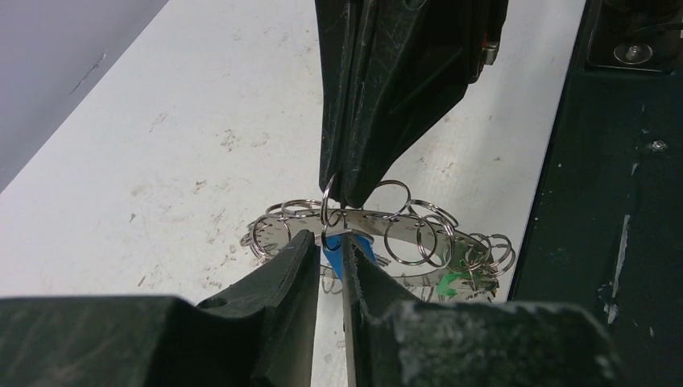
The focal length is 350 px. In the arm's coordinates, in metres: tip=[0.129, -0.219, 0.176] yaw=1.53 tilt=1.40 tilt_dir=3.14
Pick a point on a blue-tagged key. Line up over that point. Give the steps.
Blue-tagged key: at (333, 253)
Where the gripper would land: (328, 238)
Error right in the image ~ 0.000 m
Error up in the image ~ -0.005 m
Image right, in the arm's axes = (cos(yaw), sin(yaw)) = (cos(1.53), sin(1.53)) = (0.041, 0.999)
Image up, in the arm's axes = (-sin(yaw), cos(yaw)) = (-0.999, 0.041)
Move = error right * image right + error up * image up = 0.000 * (0.041, 0.999) + (-0.005) * (-0.999, 0.041) = (0.005, 0.000) m
Target = tip + move = (0.129, -0.219) + (0.005, 0.000) = (0.134, -0.219) m
Distance to move = sqrt(0.005**2 + 0.000**2) = 0.005 m
Lined up before the move (within 0.02 m)? 0.005 < 0.02, so yes
